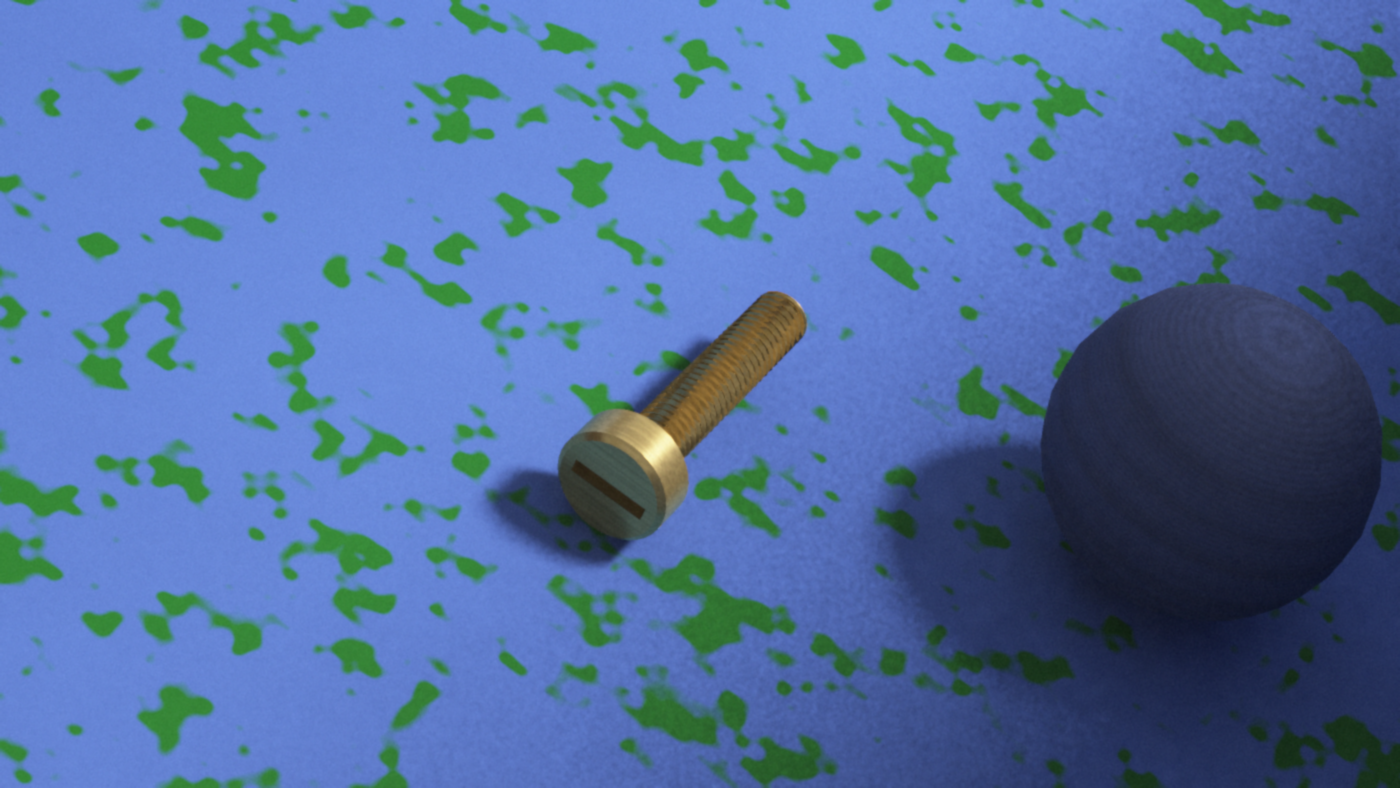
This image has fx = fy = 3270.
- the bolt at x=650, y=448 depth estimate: 390 mm.
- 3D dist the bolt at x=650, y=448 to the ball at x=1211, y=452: 68 mm.
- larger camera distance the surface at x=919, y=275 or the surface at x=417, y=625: The surface at x=919, y=275.
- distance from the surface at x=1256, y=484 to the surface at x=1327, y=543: 14 mm.
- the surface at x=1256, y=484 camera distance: 394 mm.
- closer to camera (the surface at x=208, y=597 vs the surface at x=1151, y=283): The surface at x=208, y=597.
